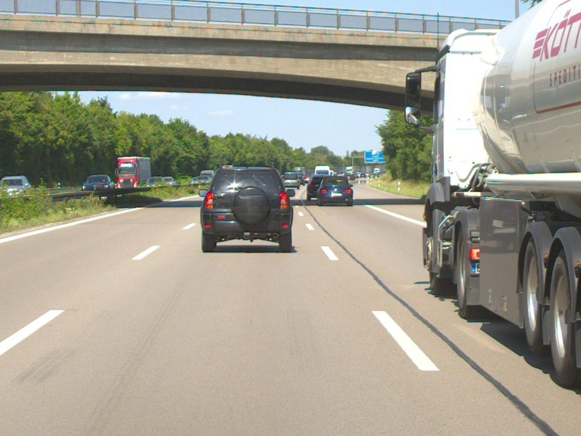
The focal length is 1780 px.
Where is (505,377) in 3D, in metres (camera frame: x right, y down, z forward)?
(1.64, 1.21, 13.62)

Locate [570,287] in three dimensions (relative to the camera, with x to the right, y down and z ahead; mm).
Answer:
(2052, 507, 13098)

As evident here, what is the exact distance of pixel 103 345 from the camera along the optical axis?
1598 cm

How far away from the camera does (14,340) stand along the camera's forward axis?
53.5 ft

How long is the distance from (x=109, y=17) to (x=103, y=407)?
6572 centimetres

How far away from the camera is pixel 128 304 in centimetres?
2058

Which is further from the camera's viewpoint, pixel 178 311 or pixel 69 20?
pixel 69 20

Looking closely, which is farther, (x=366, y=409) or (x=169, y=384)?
(x=169, y=384)

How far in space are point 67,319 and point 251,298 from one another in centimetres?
369

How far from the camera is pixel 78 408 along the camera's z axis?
11.6m

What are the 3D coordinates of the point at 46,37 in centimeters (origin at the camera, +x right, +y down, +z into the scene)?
(-1028, -756, 7479)

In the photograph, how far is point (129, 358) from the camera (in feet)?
48.6

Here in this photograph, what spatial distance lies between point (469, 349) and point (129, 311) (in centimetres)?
512

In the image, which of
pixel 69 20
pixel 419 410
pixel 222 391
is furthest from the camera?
pixel 69 20

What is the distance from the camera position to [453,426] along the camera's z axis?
1092cm

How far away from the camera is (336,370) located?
14.0 meters

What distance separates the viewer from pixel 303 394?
12503 millimetres

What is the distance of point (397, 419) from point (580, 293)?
6.27ft

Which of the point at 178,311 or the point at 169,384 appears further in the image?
the point at 178,311

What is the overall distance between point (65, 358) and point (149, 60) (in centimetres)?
6429

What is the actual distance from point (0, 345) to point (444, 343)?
401 centimetres

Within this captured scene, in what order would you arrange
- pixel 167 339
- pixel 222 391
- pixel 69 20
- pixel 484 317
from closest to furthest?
pixel 222 391
pixel 167 339
pixel 484 317
pixel 69 20

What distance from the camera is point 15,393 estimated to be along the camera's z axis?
12.5 meters
